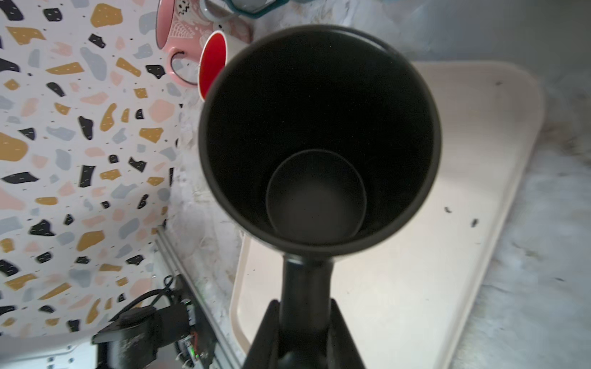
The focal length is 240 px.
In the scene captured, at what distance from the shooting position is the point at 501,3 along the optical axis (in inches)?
6.31

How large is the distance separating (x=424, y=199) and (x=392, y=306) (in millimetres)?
185

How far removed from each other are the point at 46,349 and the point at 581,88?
0.682m

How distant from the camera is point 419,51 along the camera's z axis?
19.9 cm

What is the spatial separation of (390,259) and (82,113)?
696 mm

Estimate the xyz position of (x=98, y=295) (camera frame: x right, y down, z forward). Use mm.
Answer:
(-544, 286, 700)

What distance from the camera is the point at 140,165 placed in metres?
0.659

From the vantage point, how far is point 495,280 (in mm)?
163

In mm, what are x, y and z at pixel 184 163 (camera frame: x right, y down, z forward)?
(-268, -48, 596)

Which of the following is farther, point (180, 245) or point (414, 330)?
point (180, 245)

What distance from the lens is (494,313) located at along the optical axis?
0.163 m

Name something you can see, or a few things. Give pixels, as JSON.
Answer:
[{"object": "black mug", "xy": [317, 139]}, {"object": "handle", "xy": [304, 284]}]

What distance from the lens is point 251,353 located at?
0.215 ft

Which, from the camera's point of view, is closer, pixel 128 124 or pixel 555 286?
pixel 555 286

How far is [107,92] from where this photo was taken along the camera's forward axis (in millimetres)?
572

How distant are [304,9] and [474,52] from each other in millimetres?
215

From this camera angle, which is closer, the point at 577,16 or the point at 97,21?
the point at 577,16

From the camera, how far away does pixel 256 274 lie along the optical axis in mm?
360
